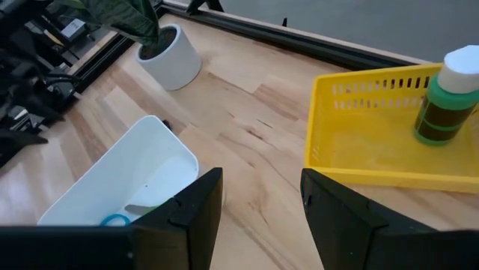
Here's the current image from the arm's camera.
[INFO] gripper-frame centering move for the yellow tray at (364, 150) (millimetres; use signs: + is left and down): -125, 51
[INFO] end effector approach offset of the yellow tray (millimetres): 146
